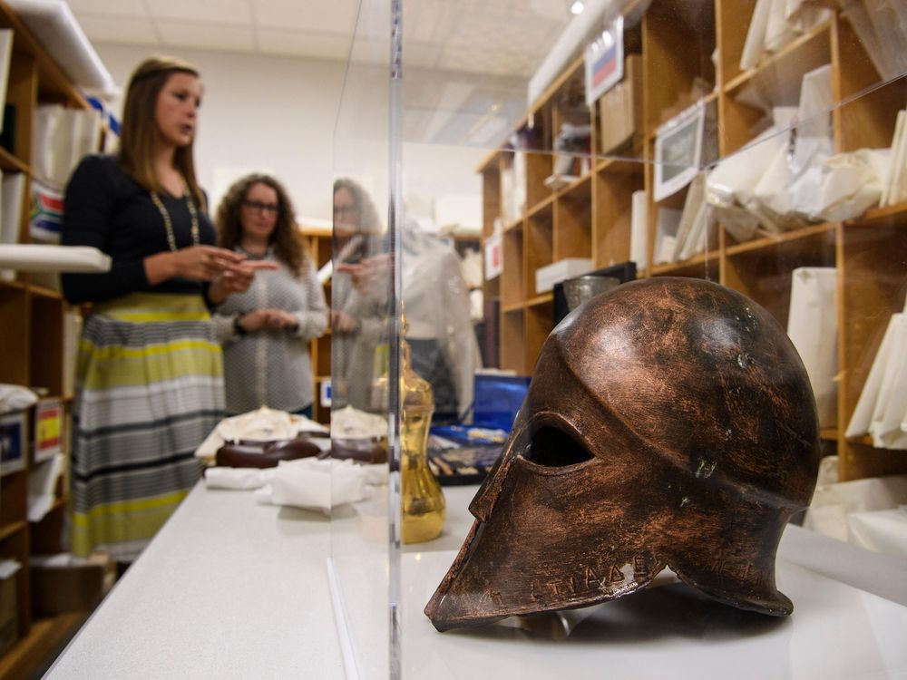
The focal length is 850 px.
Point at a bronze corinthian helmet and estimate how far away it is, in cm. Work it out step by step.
Pixel: (643, 461)
Endpoints: (439, 629), (787, 338)
Size in pixels = √((787 - 439)² + (629 - 338)²) = 454 px
Physical size ≈ 32.7 cm
Depth = focal length · physical size / size in pixels = 850 · 32.7 / 454 = 61.2 cm
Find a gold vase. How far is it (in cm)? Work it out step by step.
Pixel: (416, 454)
Endpoints: (404, 316), (424, 539)
Size in pixels = √((424 - 404)² + (539 - 316)²) = 224 px
Physical size ≈ 21.8 cm
Depth = focal length · physical size / size in pixels = 850 · 21.8 / 224 = 82.7 cm
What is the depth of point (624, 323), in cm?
62.9
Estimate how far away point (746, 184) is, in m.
0.918
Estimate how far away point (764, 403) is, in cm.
61.3
